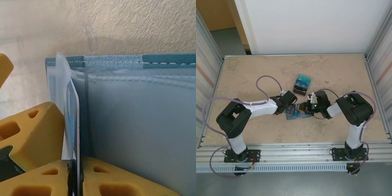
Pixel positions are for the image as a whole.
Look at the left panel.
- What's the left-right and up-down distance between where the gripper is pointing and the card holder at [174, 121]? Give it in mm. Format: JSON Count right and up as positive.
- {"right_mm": 26, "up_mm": 34}
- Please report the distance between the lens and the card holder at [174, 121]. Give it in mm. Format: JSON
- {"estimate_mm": 64}
